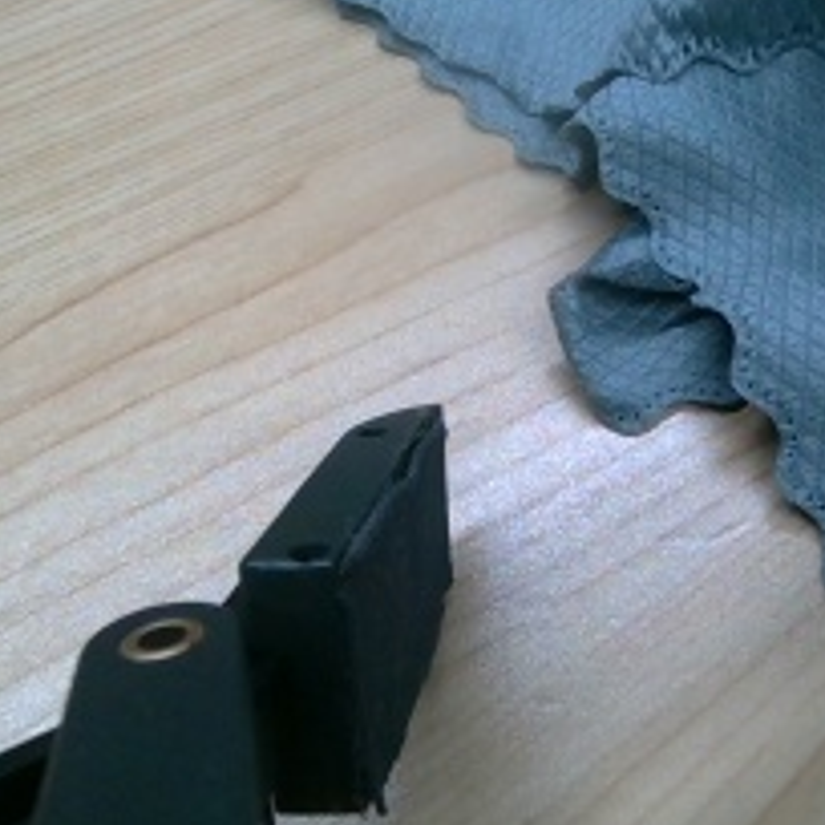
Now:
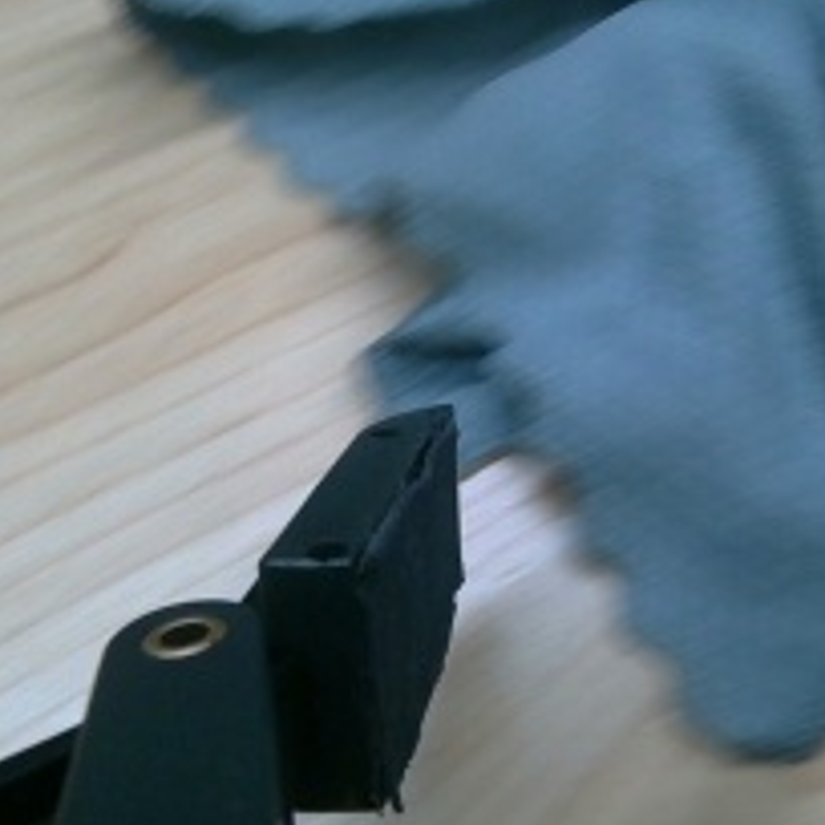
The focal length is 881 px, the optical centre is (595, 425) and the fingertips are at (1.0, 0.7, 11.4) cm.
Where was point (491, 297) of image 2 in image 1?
[687, 234]
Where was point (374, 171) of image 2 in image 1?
[557, 103]
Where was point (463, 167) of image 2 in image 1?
[654, 101]
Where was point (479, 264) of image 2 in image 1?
[673, 201]
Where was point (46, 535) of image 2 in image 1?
[240, 471]
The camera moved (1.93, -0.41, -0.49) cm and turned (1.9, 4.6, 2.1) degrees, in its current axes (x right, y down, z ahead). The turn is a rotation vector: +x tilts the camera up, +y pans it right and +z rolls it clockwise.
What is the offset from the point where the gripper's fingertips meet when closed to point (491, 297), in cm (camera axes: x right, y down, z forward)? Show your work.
Same point in image 1: (687, 234)
Lens distortion: small
Without the rotation = (687, 234) rotated by (-1.9, -4.6, -2.1) degrees = (609, 263)
Shift in x = 609 - 491 = 118 px
Pixels from centre = 609 - 595 = 14 px
Depth = (focal length * move right - pixels from centre * move ahead) / shift = (881 * 1.93 - 14 * (-0.49)) / 118 = (1700.33 - (-6.86)) / 118 = 1707.19 / 118 = 14.5 cm
Right of the camera = (x - centre x) * depth / focal length = (491 - 595) * 14.5 / 881 = -1.7 cm
Down from the camera = (y - centre y) * depth / focal length = (297 - 425) * 14.5 / 881 = -2.1 cm
Offset = (right, down, depth) - fingertips = (-1.7, -2.1, 14.5) - (1.0, 0.7, 11.4) = (-2.7, -2.8, 3.1) cm
Is that point where the fingertips would close? no
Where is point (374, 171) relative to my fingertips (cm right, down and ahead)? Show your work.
Same point in image 1: (557, 103)
Lens distortion: small
Without the rotation = (557, 103) rotated by (-1.9, -4.6, -2.1) degrees = (475, 136)
Shift in x = 475 - 374 = 101 px
Pixels from centre = 475 - 595 = -120 px
Depth = (focal length * move right - pixels from centre * move ahead) / shift = (881 * 1.93 - (-120) * (-0.49)) / 101 = (1700.33 - 58.8) / 101 = 1641.53 / 101 = 16.3 cm
Right of the camera = (x - centre x) * depth / focal length = (374 - 595) * 16.3 / 881 = -4.1 cm
Down from the camera = (y - centre y) * depth / focal length = (171 - 425) * 16.3 / 881 = -4.7 cm
Offset = (right, down, depth) - fingertips = (-4.1, -4.7, 16.3) - (1.0, 0.7, 11.4) = (-5.1, -5.4, 4.9) cm
Is that point where the fingertips would close? no
